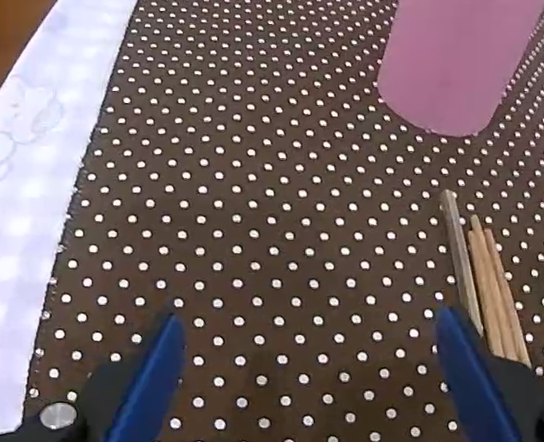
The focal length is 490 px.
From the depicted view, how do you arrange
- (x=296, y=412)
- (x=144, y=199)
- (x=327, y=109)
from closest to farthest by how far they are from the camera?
(x=296, y=412), (x=144, y=199), (x=327, y=109)

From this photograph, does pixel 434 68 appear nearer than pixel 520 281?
No

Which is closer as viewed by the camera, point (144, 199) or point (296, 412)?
point (296, 412)

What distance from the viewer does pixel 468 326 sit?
0.337 ft

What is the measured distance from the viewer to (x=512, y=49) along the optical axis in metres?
0.23

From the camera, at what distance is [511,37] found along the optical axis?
224 millimetres

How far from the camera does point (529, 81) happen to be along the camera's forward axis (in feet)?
1.11

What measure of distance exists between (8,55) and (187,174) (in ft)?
0.58

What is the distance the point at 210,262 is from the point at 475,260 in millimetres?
128

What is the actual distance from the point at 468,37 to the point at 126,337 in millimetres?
219

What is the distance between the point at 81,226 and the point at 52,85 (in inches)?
4.54

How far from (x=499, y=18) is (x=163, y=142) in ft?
0.62

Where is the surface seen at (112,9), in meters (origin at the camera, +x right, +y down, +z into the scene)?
(-0.126, -0.160, 0.338)

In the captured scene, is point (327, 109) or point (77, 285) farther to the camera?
point (327, 109)

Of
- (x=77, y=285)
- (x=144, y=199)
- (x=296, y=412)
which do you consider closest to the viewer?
(x=296, y=412)

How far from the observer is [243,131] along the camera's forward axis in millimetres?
268

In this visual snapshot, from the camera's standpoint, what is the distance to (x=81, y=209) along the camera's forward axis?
0.23 m

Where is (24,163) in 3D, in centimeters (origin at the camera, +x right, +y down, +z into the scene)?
(-13.4, -2.9, 23.9)

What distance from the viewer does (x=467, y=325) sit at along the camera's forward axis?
0.10 metres

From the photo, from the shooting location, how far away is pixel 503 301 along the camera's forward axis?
0.701ft

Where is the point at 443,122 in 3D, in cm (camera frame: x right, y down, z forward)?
(10.3, -5.8, 27.6)

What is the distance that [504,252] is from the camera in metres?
0.23

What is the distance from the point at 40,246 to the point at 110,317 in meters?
0.05
